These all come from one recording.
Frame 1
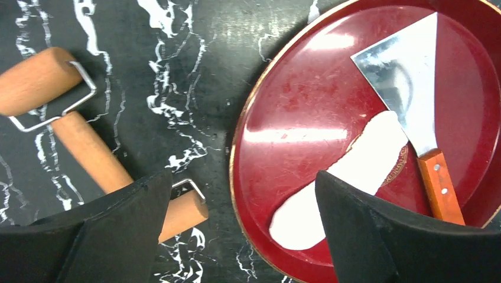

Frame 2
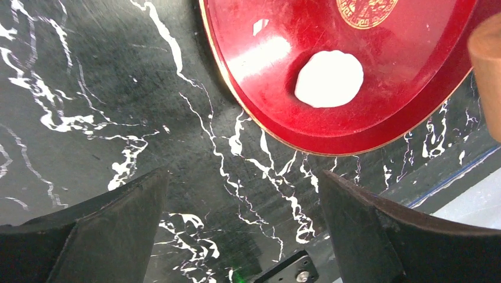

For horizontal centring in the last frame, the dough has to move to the left.
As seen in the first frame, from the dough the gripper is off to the left.
